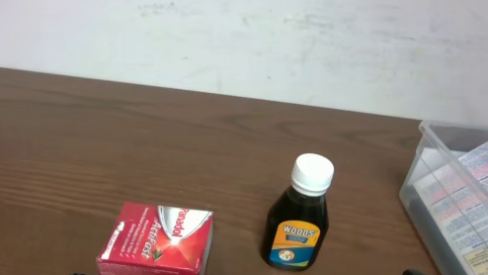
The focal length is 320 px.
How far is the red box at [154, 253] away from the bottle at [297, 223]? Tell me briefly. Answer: The 3D distance between the red box at [154, 253] and the bottle at [297, 223] comes to 119 mm.
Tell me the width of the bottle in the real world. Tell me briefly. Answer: Measured across, the bottle comes to 45 mm.
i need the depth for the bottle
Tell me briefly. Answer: Relative to the camera, the bottle sits at a depth of 262 mm.
